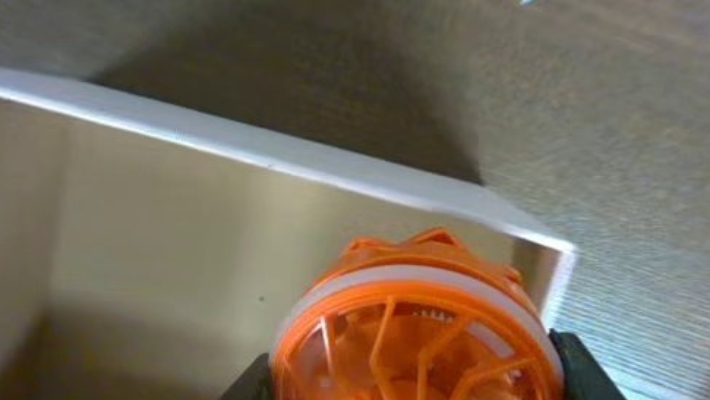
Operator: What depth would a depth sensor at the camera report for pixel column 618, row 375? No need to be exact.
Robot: 22 centimeters
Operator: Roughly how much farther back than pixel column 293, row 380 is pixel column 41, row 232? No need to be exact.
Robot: 14 centimeters
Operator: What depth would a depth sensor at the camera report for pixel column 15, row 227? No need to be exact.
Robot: 23 centimeters
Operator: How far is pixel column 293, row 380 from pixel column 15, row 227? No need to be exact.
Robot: 21 centimeters
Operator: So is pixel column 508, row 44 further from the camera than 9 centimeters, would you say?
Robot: yes
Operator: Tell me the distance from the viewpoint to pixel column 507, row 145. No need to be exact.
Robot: 21 centimeters
